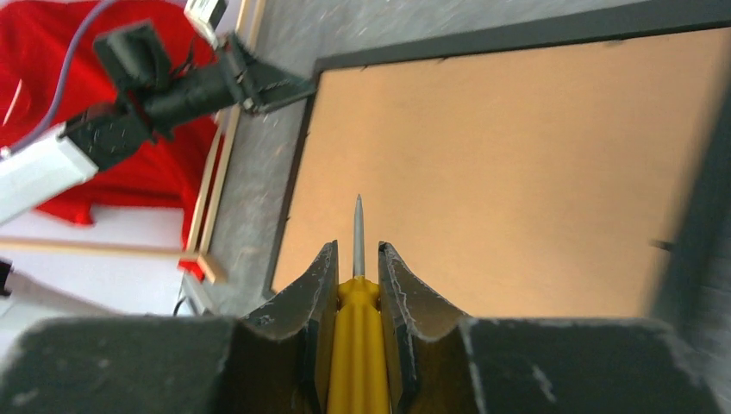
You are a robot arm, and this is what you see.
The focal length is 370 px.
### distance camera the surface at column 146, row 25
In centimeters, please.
40.6

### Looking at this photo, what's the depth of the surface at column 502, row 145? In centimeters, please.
27.9

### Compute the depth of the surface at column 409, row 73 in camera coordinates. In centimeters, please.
36.7

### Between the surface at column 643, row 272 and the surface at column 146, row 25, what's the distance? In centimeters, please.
50.1

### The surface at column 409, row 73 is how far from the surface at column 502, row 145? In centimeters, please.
13.6

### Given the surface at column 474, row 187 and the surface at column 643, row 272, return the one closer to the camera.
surface at column 643, row 272

